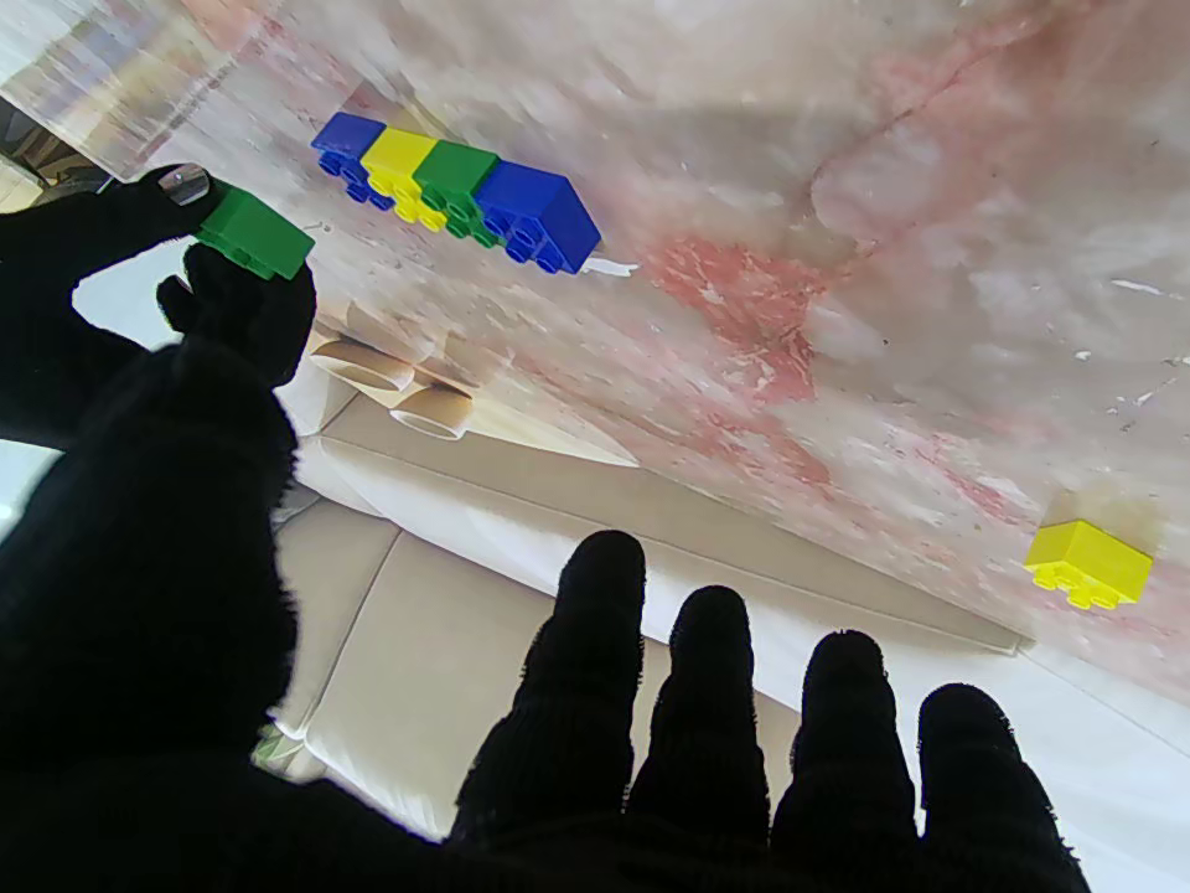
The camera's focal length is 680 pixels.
The blue brick at (531,202) — how long is it?
4.6 cm.
Tell me the distance from the viewpoint to the blue brick at (531,202).
22.9 cm.
Find the true width of the blue brick at (531,202).
3.1 cm.
